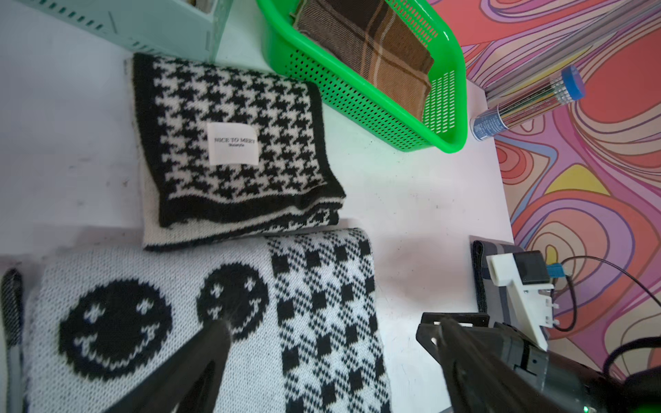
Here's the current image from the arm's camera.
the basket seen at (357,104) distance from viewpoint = 339 mm.
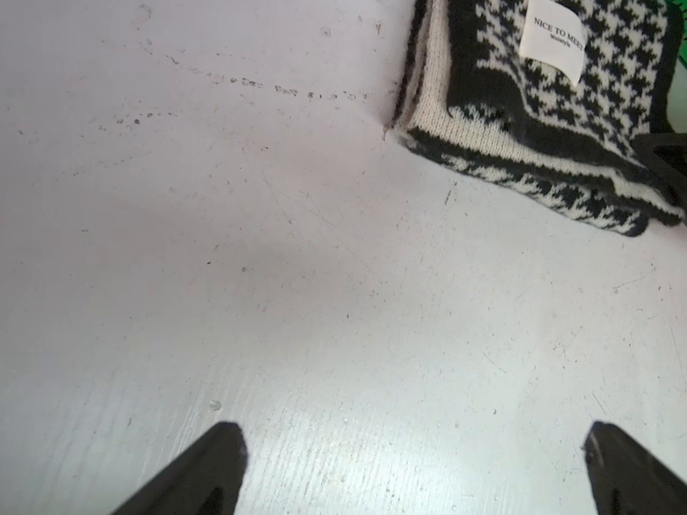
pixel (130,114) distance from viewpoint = 195 mm.
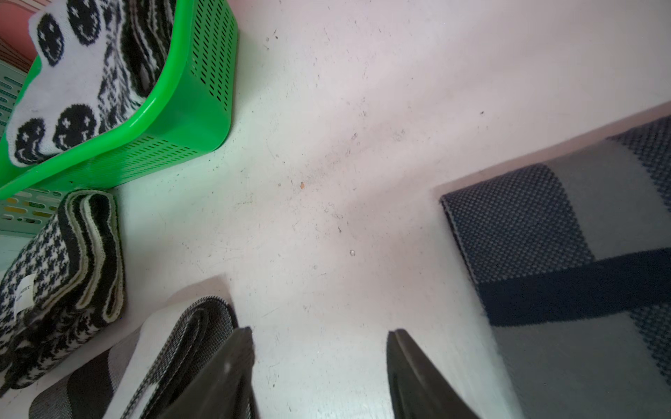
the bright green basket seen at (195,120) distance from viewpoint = 232 mm.
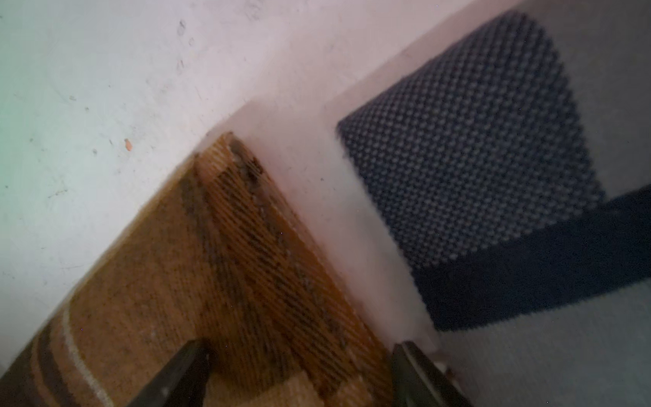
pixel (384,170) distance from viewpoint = 83 mm.
